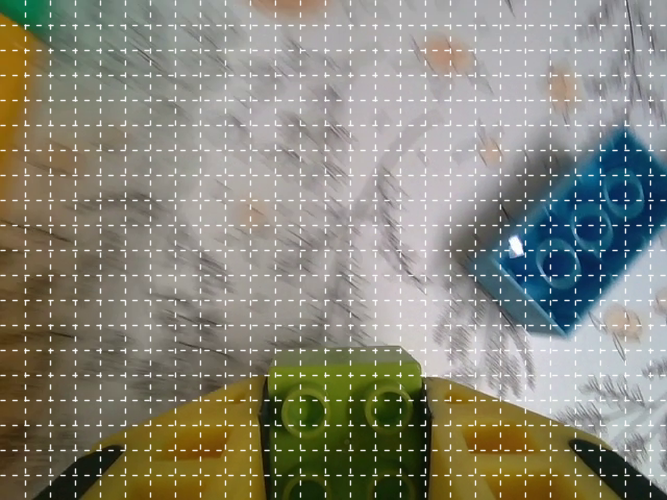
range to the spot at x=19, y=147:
13 cm
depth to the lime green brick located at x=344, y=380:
8 cm
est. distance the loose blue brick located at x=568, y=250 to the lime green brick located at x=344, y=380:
8 cm
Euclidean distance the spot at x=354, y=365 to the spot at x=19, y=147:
14 cm
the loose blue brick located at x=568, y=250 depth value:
12 cm
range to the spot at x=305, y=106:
14 cm
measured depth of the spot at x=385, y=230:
14 cm
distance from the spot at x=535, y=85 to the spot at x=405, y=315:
10 cm
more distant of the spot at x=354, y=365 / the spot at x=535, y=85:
the spot at x=535, y=85
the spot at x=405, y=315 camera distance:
14 cm
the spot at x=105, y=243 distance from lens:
13 cm
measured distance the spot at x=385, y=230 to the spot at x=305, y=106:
5 cm
